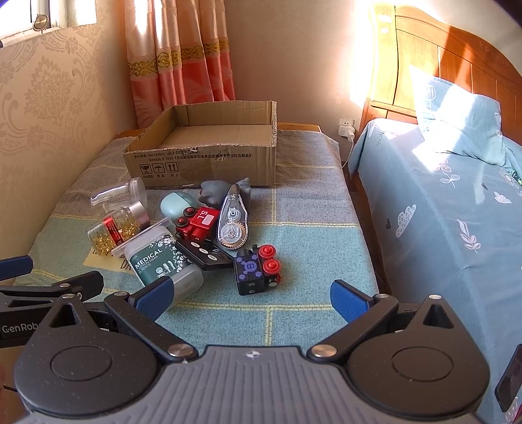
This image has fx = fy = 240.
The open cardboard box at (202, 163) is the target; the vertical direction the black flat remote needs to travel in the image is up.
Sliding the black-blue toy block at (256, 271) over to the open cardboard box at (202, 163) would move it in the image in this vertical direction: up.
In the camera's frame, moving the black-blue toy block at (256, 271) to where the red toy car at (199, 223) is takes 7.3 centimeters left, 5.1 centimeters up and 5.2 centimeters forward.
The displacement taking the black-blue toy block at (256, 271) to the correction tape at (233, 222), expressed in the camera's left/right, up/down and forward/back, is 2.9 centimeters left, 5.3 centimeters up and 5.7 centimeters forward.
